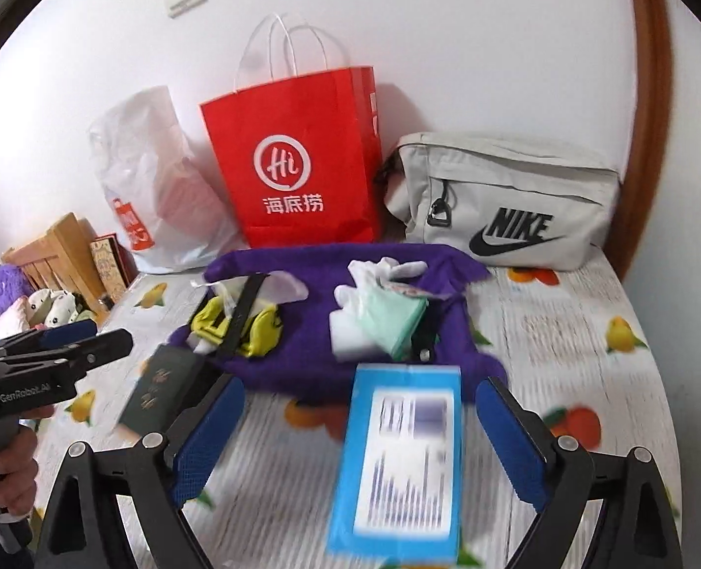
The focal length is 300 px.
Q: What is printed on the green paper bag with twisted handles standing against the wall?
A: The bag is red; it reads "Hi 海底捞".
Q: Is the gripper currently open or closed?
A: The gripper is open, with its two jaws spread apart.
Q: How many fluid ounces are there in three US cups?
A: Three US cups are equal to 24 US fluid ounces.
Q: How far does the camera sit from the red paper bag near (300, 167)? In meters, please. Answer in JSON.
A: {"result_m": 0.386}
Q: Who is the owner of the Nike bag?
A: The photo cannot show its owner.
